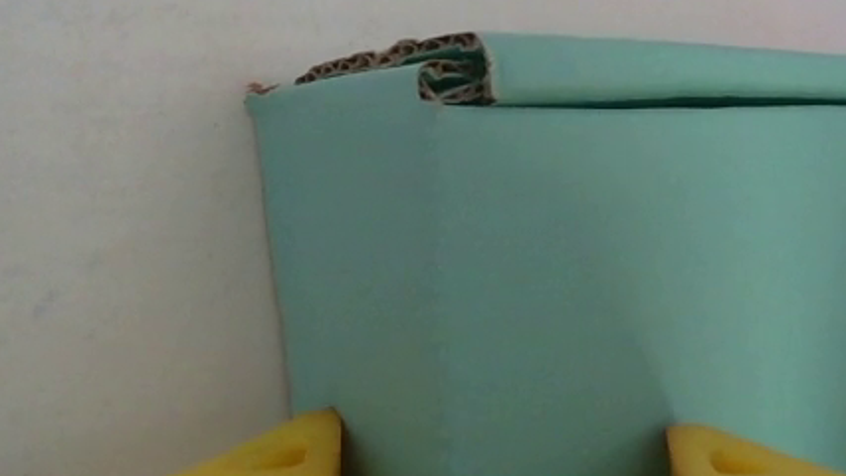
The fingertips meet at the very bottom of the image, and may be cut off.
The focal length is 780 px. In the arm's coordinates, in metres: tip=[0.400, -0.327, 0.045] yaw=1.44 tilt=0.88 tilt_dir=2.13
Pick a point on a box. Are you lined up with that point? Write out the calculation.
Box: at (557, 250)
Going straight down, the gripper lands at: (523, 461)
Error right in the image ≈ -0.008 m, after correcting for the viewing angle (in raw pixels, the point is right of the landing spot)
Error up in the image ≈ 0.026 m
Image right, in the arm's axes = (cos(yaw), sin(yaw)) = (cos(1.44), sin(1.44)) = (0.130, 0.991)
Image up, in the arm's axes = (-sin(yaw), cos(yaw)) = (-0.991, 0.130)
Move = error right * image right + error up * image up = -0.008 * (0.130, 0.991) + 0.026 * (-0.991, 0.130) = (-0.027, -0.005) m
Target = tip + move = (0.400, -0.327) + (-0.027, -0.005) = (0.373, -0.332) m
Distance to move = sqrt((-0.027)^2 + (-0.005)^2) = 0.027 m
Lined up (within 0.02 m)? 0.027 >= 0.02, so no
